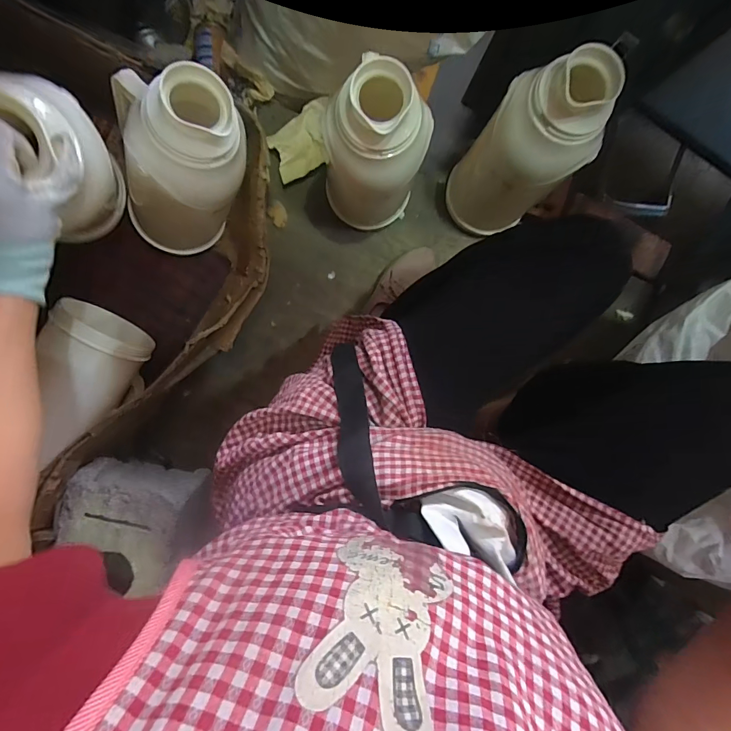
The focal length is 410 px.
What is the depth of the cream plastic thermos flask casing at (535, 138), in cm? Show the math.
Endpoints: (604, 43), (475, 235)
True size ~ 36.9 cm
Size in pixels = sqrt((604 - 475)**2 + (235 - 43)**2) = 231 px
Distance = focal length * true size / size in pixels = 410 * 36.9 / 231 = 65.5 cm
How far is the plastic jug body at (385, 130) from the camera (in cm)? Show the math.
Endpoints: (402, 63), (341, 221)
True size ~ 26.6 cm
Size in pixels = sqrt((402 - 341)**2 + (221 - 63)**2) = 169 px
Distance = focal length * true size / size in pixels = 410 * 26.6 / 169 = 64.5 cm
